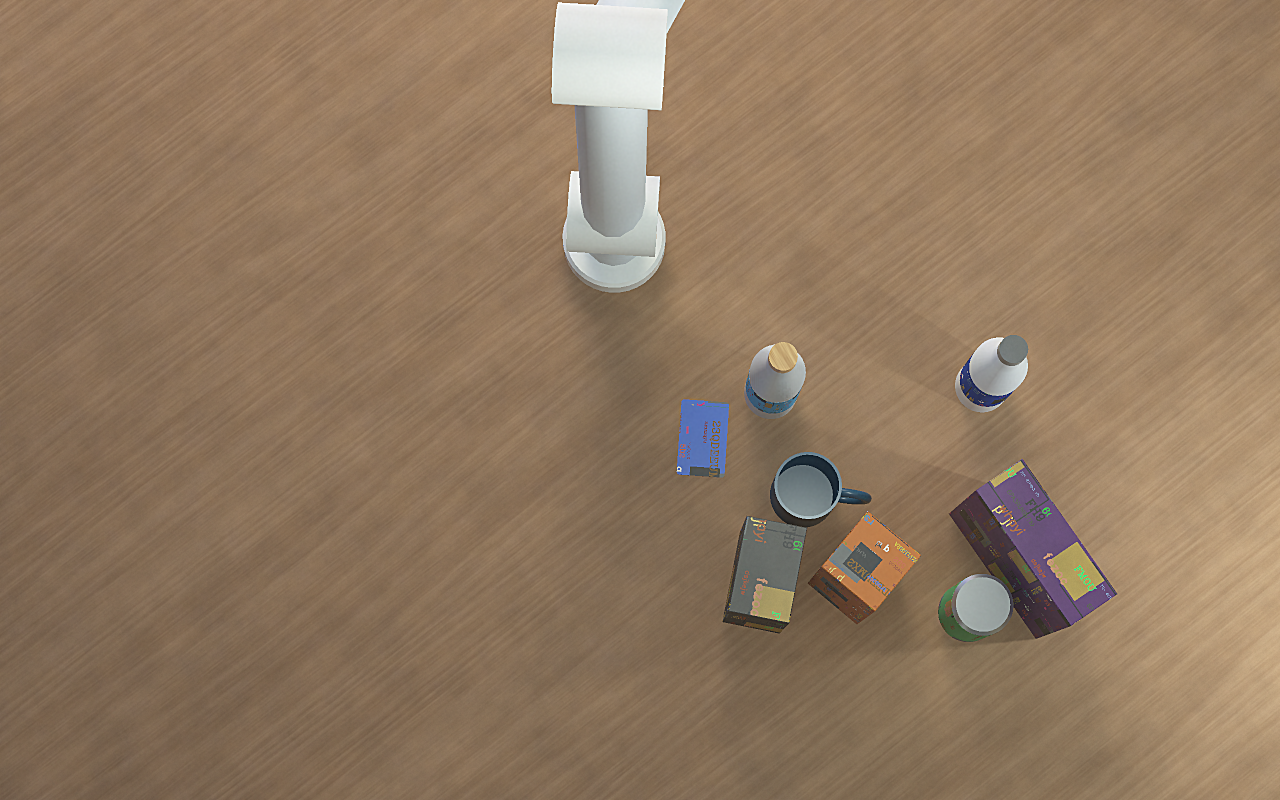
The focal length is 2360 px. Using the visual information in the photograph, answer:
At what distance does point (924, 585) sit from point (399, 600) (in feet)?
1.93

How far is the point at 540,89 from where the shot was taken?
107.63 inches

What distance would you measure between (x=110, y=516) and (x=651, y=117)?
2.507ft

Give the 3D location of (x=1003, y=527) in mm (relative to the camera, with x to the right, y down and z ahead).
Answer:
(375, 132, 2438)

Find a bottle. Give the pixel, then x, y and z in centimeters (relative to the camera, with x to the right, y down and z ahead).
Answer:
(774, 380), at (14.2, -2.1, 250.2)

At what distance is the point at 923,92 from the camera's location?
8.971 feet

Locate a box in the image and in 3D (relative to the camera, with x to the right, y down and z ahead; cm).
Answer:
(1032, 551), at (40.4, 15.6, 243.5)

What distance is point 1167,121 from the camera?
2730 mm

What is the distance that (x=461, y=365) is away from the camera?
2681 millimetres

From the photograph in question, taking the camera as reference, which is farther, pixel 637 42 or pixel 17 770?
pixel 17 770

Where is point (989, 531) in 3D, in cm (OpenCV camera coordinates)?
(37.1, 14.0, 250.7)

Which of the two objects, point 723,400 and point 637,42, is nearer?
point 637,42

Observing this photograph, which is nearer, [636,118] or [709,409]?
[636,118]

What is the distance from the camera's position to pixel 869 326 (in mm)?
2690

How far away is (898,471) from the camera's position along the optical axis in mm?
2663

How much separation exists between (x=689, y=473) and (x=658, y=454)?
41 millimetres

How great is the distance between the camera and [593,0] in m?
2.75

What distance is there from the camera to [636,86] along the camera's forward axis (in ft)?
6.71

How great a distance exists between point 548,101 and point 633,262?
0.22 meters
